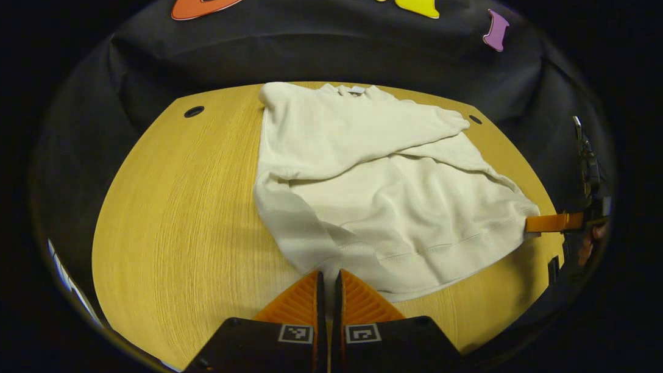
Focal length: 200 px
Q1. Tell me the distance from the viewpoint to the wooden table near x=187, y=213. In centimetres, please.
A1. 16.9 cm

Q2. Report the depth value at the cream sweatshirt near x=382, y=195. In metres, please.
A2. 0.196 m

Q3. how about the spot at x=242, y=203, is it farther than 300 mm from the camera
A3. no

